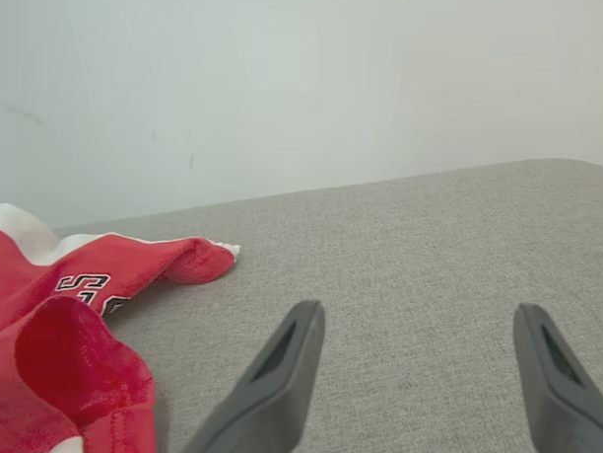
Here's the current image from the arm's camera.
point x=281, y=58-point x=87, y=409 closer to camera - Point x=87, y=409.
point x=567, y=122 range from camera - 62.1 centimeters.
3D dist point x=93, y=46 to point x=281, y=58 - 19.7 centimeters.
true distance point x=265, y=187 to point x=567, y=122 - 42.3 centimeters.
